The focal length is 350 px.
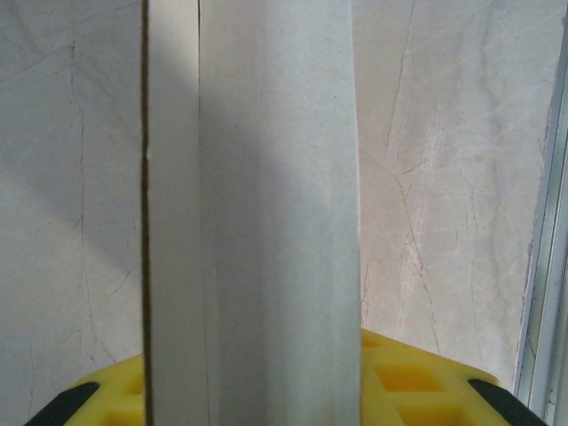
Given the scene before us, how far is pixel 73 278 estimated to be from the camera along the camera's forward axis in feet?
0.618

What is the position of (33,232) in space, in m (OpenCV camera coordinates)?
(-0.134, 0.010, 0.189)

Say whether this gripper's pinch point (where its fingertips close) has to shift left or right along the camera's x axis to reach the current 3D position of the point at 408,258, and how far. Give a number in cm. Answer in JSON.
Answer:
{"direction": "right", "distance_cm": 7.2}

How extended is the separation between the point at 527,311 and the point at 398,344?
169 mm

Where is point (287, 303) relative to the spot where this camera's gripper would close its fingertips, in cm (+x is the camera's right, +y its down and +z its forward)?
(0.1, -2.0, -3.5)

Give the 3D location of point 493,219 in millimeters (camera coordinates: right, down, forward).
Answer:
(123, 3, 199)

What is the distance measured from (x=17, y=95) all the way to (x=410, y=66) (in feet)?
0.734

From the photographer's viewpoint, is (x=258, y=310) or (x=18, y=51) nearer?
(x=258, y=310)

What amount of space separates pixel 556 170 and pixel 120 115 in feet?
0.832

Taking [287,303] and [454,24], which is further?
[454,24]

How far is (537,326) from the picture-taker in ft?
0.649

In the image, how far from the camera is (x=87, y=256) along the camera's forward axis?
0.189m

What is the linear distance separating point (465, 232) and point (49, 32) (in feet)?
0.859

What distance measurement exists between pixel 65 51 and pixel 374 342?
21.9 centimetres

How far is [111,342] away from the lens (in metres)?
0.187

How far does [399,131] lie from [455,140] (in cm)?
3.3

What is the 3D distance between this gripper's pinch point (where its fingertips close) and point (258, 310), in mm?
40

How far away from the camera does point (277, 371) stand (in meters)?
0.057

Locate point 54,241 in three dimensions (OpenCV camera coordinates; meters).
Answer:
(-0.123, 0.015, 0.189)

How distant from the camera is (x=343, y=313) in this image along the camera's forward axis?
5.8 cm

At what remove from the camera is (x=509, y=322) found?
0.197m

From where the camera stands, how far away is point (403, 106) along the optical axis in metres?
0.201

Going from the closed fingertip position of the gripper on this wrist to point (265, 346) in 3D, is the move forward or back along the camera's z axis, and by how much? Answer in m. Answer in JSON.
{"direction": "back", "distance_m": 0.035}

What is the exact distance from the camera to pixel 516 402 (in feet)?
0.189
